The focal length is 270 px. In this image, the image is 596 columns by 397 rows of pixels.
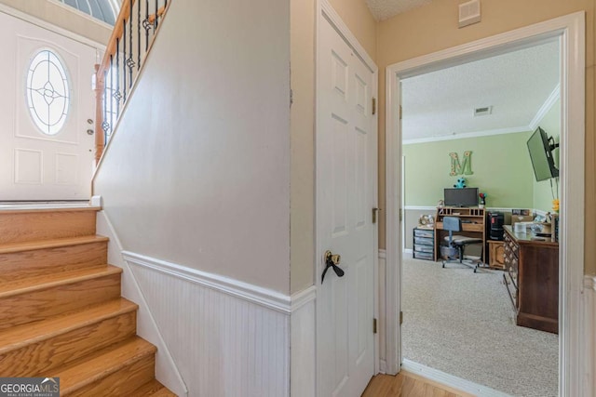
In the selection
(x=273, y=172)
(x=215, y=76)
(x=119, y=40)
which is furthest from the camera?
(x=119, y=40)

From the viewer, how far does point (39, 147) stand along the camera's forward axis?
9.49ft

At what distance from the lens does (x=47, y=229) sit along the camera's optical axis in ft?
5.84

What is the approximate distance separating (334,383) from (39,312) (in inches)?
61.8

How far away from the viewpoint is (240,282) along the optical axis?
3.71 ft

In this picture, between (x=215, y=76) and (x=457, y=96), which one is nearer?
(x=215, y=76)

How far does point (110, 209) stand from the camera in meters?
1.93

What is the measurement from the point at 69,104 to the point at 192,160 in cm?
288

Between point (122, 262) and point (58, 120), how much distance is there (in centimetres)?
235

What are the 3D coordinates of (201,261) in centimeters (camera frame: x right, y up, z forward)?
(-46, -30, 130)

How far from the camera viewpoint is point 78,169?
3191 mm

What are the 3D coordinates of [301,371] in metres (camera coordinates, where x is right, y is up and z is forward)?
(0.01, -0.66, 1.04)

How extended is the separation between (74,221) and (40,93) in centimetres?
199

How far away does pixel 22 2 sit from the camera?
281 cm

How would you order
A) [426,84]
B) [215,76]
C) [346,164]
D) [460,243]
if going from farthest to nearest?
[460,243] → [426,84] → [346,164] → [215,76]

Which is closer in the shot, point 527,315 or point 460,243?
point 527,315

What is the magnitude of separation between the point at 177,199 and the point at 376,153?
4.10 ft

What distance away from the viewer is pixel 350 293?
4.89 feet

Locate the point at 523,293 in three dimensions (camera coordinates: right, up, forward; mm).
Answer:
(2158, -908, 2609)

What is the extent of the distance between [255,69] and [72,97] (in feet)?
10.6

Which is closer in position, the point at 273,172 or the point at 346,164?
the point at 273,172

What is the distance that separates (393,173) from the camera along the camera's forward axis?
1800 mm

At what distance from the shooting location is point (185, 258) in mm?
1376
